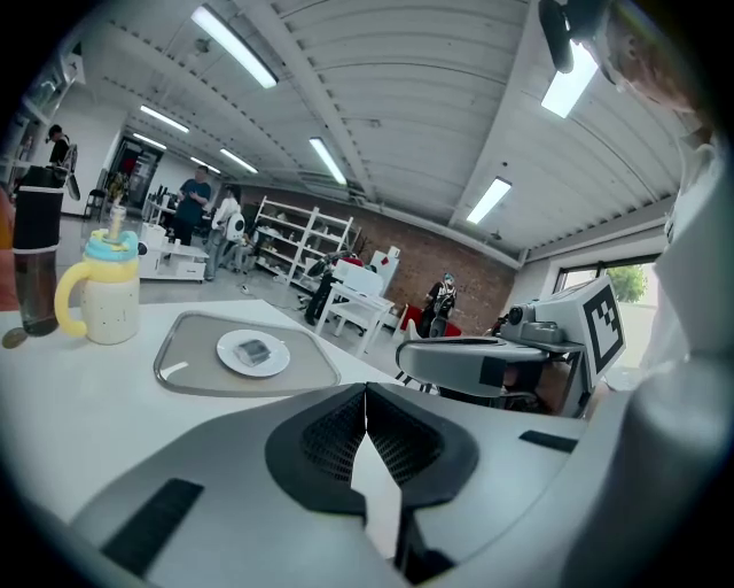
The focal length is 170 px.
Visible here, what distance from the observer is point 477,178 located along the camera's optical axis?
188.4 centimetres

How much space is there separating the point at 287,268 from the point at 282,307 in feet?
5.58

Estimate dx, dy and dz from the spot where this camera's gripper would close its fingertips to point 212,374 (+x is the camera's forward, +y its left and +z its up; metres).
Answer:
(0.118, 0.277, -0.088)

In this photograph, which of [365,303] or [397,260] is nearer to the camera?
[365,303]

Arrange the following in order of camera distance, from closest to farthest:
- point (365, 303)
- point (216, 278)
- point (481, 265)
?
1. point (365, 303)
2. point (216, 278)
3. point (481, 265)

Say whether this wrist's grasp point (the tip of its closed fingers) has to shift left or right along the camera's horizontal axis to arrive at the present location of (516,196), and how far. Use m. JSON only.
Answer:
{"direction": "right", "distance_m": 2.125}

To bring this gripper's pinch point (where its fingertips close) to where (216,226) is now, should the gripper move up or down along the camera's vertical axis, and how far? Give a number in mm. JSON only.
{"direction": "up", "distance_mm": 1007}

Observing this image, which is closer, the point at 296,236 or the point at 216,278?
the point at 216,278

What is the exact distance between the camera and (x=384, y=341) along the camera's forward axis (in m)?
2.94

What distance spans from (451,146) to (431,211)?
183.6 centimetres

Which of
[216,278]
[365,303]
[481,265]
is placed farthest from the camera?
[481,265]

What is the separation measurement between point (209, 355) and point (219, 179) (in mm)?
6873

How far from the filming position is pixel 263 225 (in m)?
3.83

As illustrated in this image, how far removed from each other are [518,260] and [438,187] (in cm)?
236.6

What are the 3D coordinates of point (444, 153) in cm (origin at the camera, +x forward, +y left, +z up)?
(177.8, -102.3, 184.6)

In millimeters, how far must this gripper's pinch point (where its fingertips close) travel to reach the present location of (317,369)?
338

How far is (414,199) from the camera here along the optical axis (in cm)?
323.1

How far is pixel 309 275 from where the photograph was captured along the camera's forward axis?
7.675 ft

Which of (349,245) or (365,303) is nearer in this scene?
(365,303)

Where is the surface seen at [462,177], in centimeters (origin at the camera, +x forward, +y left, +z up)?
(206.4, -141.9, 171.9)

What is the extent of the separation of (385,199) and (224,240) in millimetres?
3313

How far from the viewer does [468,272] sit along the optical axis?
11.665ft

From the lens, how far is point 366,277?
6.370ft

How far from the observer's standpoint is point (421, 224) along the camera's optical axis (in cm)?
358.9

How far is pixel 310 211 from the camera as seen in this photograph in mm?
3444

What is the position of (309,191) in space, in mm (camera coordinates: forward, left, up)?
(4137, 1532, 2781)

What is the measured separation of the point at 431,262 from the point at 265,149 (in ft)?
14.85
